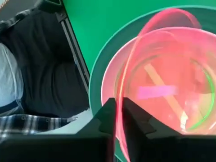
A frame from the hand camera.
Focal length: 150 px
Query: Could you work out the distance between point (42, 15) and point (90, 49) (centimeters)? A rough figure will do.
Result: 36 cm
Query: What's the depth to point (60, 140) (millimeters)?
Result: 35 mm
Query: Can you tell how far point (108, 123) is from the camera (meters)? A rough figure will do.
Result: 0.07 m
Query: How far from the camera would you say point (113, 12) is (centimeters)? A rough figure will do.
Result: 24 cm
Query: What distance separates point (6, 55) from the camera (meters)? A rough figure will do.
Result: 0.48 m
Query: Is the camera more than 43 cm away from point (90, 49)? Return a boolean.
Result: False
